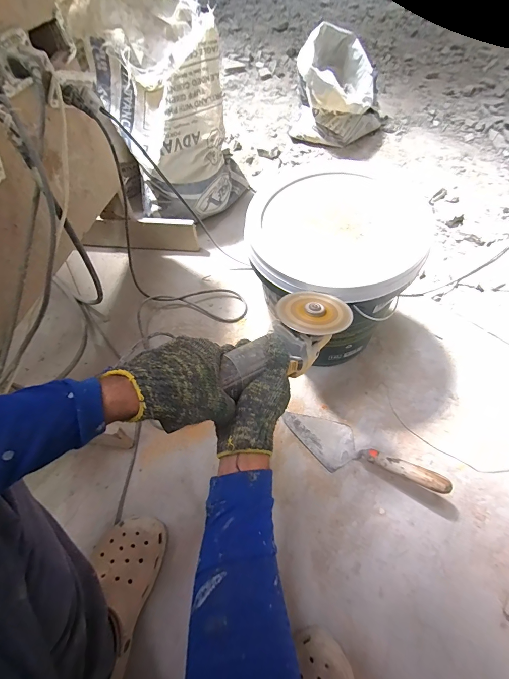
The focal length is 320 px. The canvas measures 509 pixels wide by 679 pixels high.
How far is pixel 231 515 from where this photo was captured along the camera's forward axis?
0.33 metres

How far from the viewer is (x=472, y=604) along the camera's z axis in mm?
517

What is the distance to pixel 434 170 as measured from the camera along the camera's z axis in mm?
1130

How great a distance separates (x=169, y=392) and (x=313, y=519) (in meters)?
0.47

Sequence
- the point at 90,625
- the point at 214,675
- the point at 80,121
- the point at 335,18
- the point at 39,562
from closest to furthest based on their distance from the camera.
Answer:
the point at 214,675 → the point at 39,562 → the point at 90,625 → the point at 80,121 → the point at 335,18

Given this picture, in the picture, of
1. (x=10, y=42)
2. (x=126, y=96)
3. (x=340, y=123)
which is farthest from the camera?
(x=340, y=123)

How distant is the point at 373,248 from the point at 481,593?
0.60 m

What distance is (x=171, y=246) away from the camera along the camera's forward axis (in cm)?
98.0

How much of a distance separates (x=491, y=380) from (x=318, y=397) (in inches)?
15.28

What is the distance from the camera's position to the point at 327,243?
20.98 inches

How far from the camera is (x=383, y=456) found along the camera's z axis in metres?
0.59

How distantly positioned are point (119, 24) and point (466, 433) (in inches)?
49.81

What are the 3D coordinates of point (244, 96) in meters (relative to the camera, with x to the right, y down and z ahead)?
(-0.044, -1.158, 1.542)

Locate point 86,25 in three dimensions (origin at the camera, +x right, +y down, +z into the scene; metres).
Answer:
(-0.413, -0.769, 0.803)

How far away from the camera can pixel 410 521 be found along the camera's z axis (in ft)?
1.91

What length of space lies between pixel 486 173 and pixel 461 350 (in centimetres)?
77.0

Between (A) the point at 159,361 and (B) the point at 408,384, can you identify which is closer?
(A) the point at 159,361

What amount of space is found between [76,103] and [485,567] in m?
1.11

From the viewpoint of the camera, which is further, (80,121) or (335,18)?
(335,18)

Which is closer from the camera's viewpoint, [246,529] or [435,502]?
[246,529]

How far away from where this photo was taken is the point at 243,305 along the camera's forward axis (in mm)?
862

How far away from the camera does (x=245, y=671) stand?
0.877 feet

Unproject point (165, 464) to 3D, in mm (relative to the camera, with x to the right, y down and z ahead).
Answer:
(-186, 264, 675)
